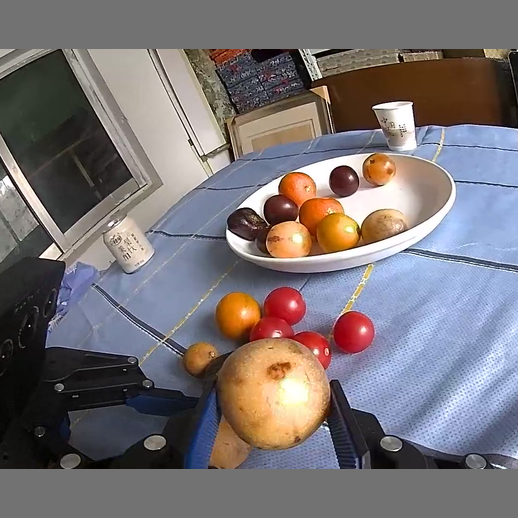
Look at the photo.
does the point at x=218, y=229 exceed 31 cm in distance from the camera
Yes
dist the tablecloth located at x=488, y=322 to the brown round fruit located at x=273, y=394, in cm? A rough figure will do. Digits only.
16
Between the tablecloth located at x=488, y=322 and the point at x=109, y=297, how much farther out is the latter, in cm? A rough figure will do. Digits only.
29
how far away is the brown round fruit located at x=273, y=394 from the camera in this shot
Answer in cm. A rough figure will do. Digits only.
9
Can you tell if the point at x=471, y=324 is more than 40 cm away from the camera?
No
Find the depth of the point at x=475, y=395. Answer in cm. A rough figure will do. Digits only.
12
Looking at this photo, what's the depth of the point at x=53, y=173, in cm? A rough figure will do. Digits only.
115
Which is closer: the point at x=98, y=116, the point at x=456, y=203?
point at x=456, y=203
